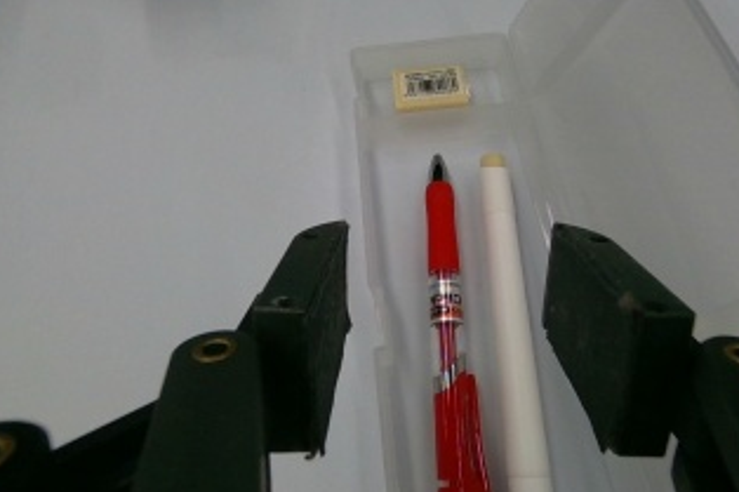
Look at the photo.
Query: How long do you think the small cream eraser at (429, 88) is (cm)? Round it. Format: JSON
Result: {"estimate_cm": 3}
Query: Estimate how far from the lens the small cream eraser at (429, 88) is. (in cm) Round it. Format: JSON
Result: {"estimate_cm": 22}
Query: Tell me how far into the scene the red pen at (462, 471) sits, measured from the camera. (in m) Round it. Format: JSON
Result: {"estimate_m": 0.15}
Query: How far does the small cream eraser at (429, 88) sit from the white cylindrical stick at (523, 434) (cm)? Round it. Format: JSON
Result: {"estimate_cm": 14}
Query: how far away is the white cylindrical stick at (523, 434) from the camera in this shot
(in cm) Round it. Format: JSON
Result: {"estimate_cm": 16}
